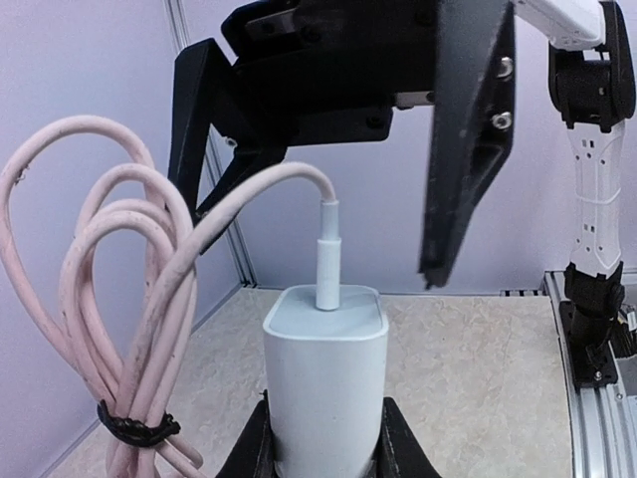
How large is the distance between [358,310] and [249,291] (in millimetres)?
796

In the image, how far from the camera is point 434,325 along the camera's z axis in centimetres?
58.0

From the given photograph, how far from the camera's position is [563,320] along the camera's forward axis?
1.562 feet

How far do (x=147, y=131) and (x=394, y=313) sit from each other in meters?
0.624

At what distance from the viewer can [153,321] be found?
0.258ft

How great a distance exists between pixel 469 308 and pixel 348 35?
23.33 inches

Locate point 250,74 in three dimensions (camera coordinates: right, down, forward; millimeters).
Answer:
(-27, -65, 127)

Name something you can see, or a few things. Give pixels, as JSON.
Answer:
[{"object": "black tie", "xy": [130, 427]}]

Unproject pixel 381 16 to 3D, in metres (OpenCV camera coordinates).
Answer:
(0.020, -0.071, 0.096)

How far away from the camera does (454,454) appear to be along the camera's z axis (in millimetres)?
342

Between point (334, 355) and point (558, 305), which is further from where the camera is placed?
point (558, 305)

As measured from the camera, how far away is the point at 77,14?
469 millimetres

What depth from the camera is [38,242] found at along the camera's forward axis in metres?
0.448

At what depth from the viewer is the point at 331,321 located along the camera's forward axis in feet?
0.232

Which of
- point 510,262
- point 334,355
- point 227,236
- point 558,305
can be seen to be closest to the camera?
point 334,355

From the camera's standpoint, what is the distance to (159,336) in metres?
0.080

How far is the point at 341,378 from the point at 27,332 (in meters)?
0.603

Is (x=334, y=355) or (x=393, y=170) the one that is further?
(x=393, y=170)
